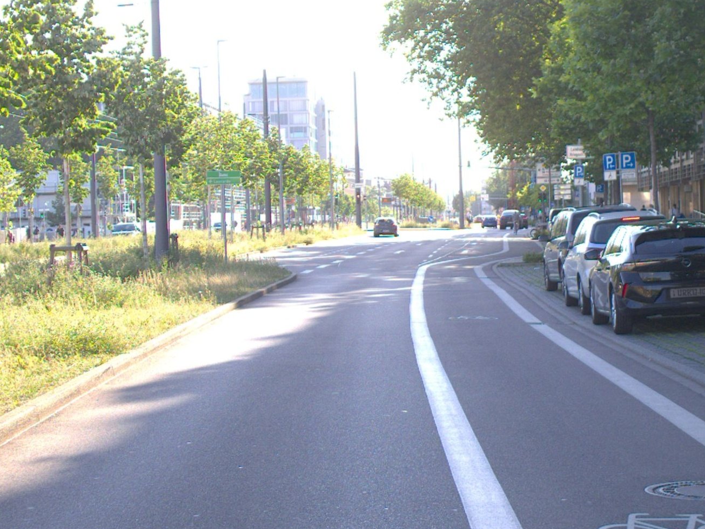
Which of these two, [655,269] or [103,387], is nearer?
[103,387]

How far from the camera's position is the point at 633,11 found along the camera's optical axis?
32641 mm

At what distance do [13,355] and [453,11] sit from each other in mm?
58809

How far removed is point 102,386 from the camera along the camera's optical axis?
16560mm

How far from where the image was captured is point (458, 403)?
15731mm

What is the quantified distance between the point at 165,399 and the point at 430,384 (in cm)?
270

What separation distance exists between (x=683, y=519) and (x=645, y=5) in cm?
2386

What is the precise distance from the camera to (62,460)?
482 inches

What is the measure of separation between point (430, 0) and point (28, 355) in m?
57.8

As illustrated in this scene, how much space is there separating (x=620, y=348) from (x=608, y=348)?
0.57ft

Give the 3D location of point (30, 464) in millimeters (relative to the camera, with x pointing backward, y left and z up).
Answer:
(-11927, 2067, -1279)

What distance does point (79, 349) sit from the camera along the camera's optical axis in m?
19.8

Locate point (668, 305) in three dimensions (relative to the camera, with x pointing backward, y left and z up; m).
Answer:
(-23.21, -3.96, -0.51)

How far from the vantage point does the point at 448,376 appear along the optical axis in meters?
18.6

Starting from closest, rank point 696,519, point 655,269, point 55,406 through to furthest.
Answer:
point 696,519, point 55,406, point 655,269

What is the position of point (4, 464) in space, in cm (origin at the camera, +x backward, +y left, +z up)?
(-1198, 224, -129)

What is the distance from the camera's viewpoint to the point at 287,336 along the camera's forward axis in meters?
25.2

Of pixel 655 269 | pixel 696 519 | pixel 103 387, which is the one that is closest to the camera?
pixel 696 519

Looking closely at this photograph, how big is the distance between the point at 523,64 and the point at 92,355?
5785 centimetres

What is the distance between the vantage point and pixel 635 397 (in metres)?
16.1

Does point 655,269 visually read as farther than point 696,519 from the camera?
Yes

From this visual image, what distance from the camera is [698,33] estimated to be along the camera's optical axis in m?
30.5

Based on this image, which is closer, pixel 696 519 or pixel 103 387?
pixel 696 519
